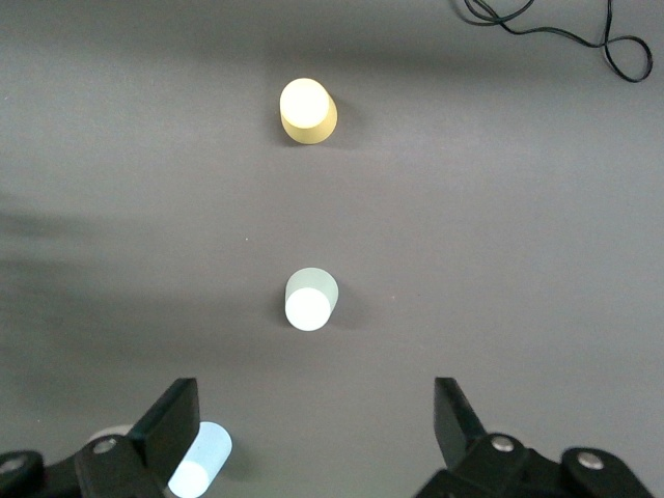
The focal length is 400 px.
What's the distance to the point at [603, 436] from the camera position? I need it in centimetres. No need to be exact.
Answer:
62 centimetres.
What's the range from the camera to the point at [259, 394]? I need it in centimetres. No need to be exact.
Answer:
61 centimetres.
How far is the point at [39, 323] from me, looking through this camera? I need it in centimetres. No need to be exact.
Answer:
59 centimetres.
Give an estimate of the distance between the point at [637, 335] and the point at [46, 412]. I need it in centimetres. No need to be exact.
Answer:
91 centimetres.
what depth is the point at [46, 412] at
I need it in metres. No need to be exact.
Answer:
0.62 metres.
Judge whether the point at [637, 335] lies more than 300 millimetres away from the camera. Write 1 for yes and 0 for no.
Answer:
1
